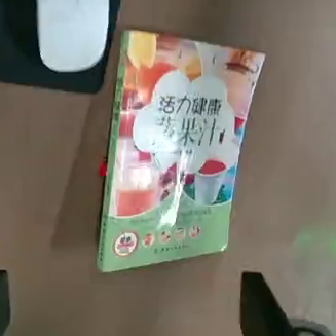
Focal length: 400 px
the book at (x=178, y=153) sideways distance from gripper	Right: 0.04 m.
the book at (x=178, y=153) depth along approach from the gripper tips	0.28 m.
